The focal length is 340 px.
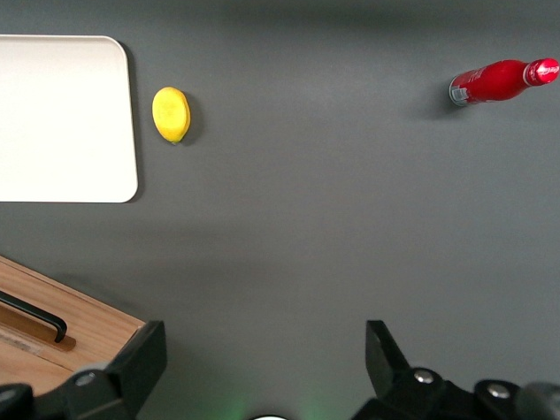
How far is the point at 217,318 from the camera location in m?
0.659

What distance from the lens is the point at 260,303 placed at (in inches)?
25.64

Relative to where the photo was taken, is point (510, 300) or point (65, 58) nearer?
point (65, 58)

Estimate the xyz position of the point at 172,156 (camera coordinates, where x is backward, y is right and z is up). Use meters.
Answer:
(-0.591, -0.185, 0.093)

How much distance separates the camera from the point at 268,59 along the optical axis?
55.6 cm

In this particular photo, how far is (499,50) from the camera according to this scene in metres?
0.549

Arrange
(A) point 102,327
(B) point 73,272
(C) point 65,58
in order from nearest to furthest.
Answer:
(C) point 65,58 < (A) point 102,327 < (B) point 73,272

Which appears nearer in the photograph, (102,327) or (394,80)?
(394,80)

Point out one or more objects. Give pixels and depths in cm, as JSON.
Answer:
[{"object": "dark handle", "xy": [39, 314], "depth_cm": 51.2}, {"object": "cabinet", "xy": [76, 330], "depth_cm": 56.4}]

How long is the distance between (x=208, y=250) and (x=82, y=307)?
24.8 cm

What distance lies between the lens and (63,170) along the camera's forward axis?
0.595 metres

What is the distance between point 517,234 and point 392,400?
0.679 meters

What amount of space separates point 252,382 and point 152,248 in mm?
337

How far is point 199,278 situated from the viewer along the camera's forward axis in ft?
2.102

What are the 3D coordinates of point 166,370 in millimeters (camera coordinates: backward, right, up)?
(-685, -228, -325)

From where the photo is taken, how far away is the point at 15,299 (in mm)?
516

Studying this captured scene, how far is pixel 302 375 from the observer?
68.6 centimetres

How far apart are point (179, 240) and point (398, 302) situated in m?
0.431
